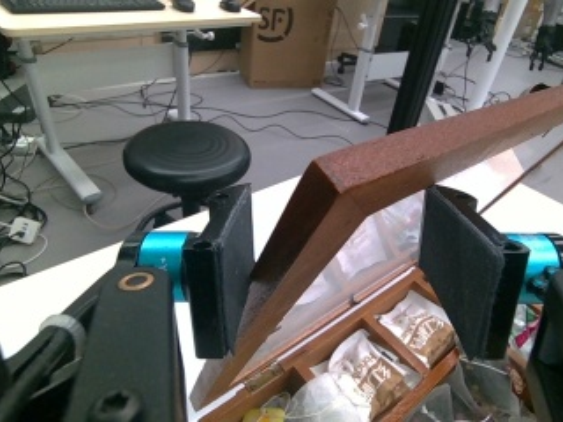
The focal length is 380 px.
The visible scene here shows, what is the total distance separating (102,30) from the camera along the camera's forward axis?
1074mm

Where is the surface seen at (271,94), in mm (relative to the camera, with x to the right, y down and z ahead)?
(-58, -754, 2466)

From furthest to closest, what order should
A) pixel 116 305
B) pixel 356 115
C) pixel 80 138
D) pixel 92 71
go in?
pixel 356 115
pixel 80 138
pixel 92 71
pixel 116 305

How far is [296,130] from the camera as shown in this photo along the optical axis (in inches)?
81.85

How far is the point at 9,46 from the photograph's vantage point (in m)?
2.22

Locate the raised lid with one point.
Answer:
(461, 143)

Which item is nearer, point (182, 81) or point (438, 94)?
point (182, 81)

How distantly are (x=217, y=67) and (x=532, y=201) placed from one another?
8.000ft

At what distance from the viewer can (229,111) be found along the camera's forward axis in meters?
2.19

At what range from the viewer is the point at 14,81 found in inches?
88.14

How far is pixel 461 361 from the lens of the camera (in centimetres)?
24.7

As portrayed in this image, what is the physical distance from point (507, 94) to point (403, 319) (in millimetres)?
2991

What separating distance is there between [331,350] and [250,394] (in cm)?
6.8

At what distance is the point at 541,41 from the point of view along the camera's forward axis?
6.549 feet

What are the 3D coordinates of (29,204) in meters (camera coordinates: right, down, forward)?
(-0.881, -0.022, 1.384)

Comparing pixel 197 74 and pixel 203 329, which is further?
pixel 197 74

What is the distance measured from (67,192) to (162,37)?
78.4cm

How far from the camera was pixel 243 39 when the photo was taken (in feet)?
8.07
